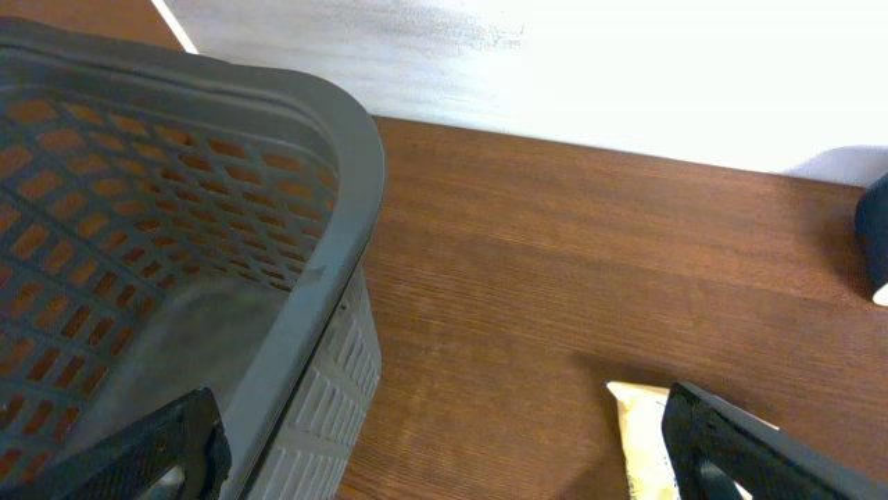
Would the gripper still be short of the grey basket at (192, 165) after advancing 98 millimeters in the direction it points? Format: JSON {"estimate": true}
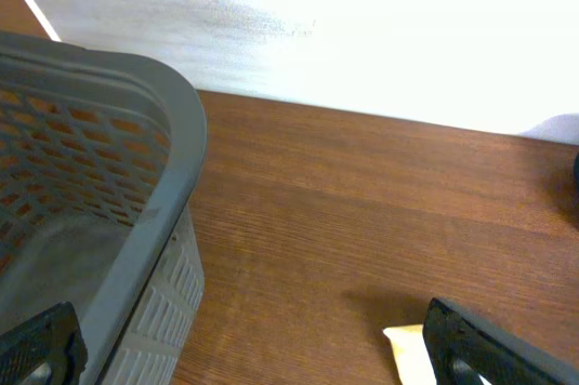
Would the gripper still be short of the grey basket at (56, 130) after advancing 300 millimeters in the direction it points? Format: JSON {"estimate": false}
